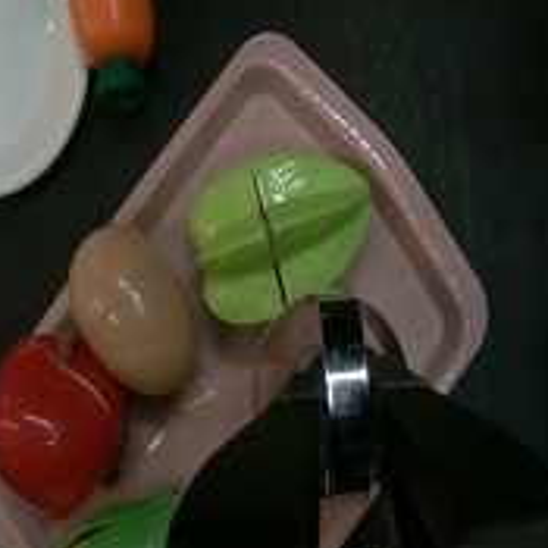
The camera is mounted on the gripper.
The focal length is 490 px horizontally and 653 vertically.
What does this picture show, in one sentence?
A gripper is above a pinkish tray holding toy foods, including a green ribbed piece, a brown egg-shaped piece and a red piece, with part of a white plate and an orange toy nearby on a dark surface.

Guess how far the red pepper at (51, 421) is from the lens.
approximately 7.6 inches

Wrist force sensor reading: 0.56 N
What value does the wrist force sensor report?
0.56 N

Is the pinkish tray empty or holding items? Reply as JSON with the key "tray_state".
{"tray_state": "holding items"}

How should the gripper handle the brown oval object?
Close the jaws gently around its sides, since its smooth, rounded surface could slip.

